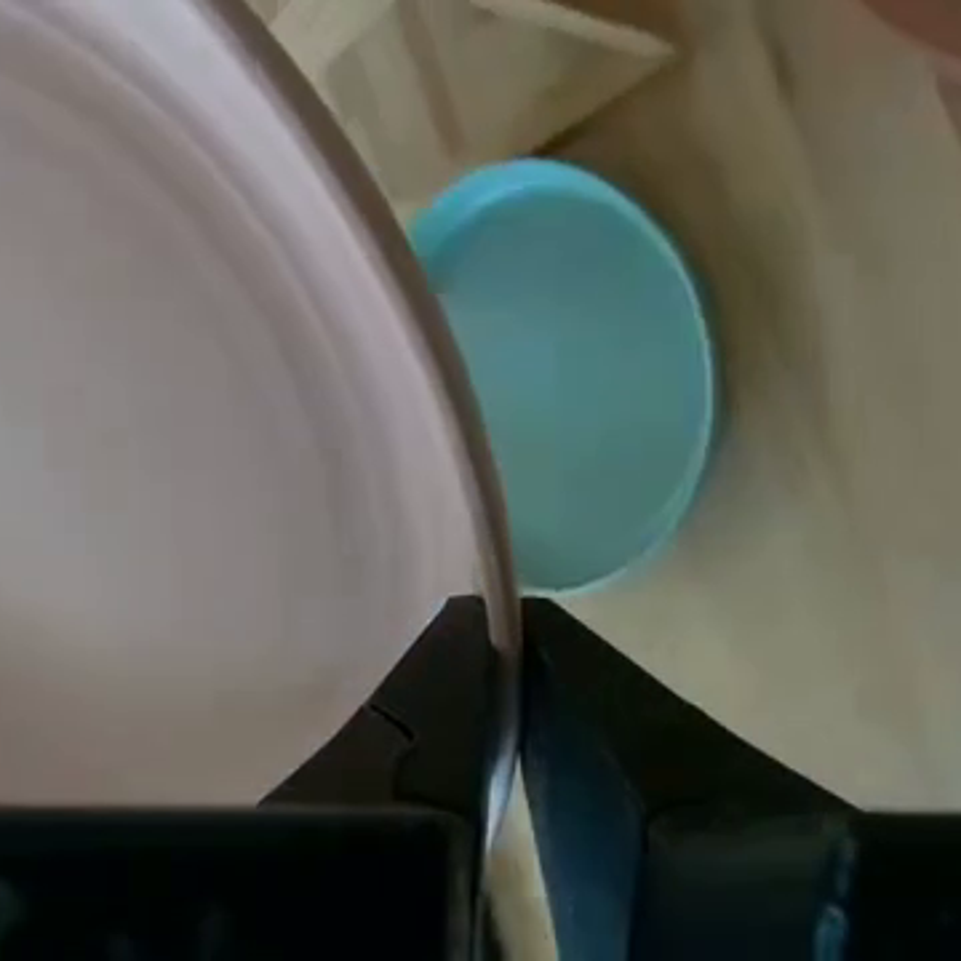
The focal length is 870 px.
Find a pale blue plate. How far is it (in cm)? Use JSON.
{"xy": [561, 278], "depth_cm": 37.3}
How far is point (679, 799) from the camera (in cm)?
6.0
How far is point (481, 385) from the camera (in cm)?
41.6
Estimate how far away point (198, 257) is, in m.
0.121
